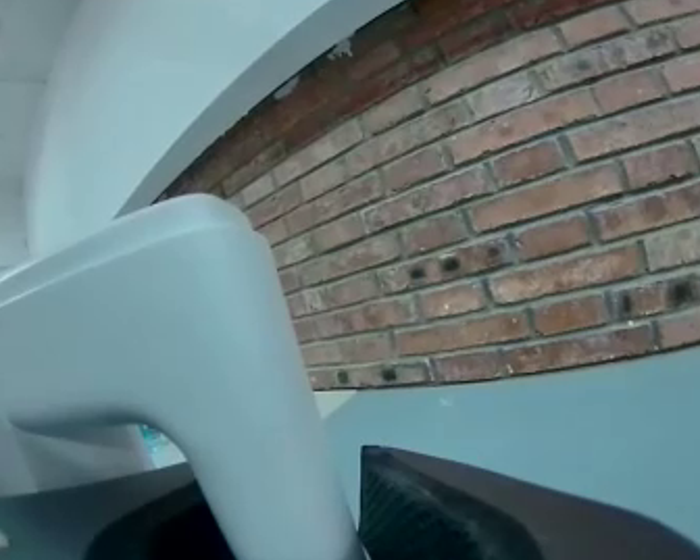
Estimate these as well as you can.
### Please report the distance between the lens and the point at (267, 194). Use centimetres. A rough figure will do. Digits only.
71

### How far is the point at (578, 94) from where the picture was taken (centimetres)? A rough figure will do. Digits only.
38

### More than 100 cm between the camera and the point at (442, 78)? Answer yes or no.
no

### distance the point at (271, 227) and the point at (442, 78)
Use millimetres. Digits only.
466

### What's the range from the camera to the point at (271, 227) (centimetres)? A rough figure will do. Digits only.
71

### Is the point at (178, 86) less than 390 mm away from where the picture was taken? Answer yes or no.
no

